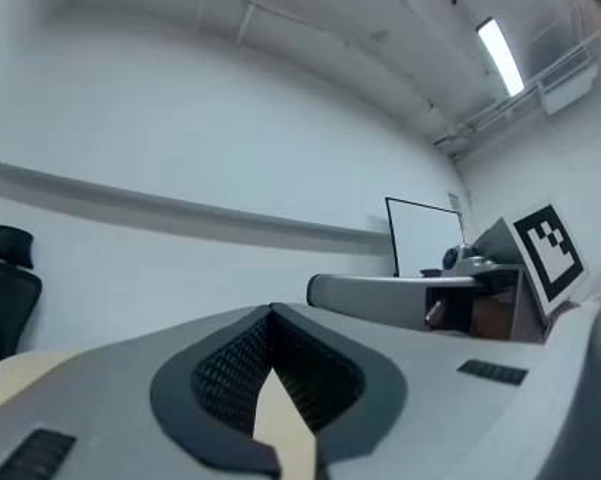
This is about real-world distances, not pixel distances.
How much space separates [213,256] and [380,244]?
134.7 centimetres

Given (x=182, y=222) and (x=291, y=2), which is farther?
(x=291, y=2)

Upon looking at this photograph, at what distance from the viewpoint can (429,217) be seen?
5.762 feet

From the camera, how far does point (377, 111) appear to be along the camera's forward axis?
7.262ft

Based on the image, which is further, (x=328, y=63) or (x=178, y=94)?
(x=328, y=63)

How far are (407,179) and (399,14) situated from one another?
5.523 ft

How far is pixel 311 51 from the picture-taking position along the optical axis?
5.155 ft

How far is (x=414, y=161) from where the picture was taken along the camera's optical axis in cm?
234.2

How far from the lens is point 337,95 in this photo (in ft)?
6.121

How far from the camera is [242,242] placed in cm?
122.7

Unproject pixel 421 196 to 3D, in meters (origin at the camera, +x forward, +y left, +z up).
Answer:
(2.197, -1.329, 0.429)

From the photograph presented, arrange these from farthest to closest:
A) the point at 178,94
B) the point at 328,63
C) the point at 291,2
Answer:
the point at 328,63, the point at 291,2, the point at 178,94

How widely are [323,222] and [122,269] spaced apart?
1180mm

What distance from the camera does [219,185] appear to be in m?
1.068

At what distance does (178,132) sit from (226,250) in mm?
738

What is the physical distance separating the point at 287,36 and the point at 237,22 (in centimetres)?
47.6

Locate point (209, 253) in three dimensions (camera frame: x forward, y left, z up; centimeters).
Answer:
(112.2, 49.4, -8.6)

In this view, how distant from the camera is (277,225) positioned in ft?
4.469

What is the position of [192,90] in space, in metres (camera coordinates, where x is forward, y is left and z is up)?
(1.066, 0.698, 0.966)

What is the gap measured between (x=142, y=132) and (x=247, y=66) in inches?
42.47

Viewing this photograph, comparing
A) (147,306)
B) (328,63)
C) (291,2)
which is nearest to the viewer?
(147,306)

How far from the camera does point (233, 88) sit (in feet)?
4.045

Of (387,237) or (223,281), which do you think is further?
(387,237)
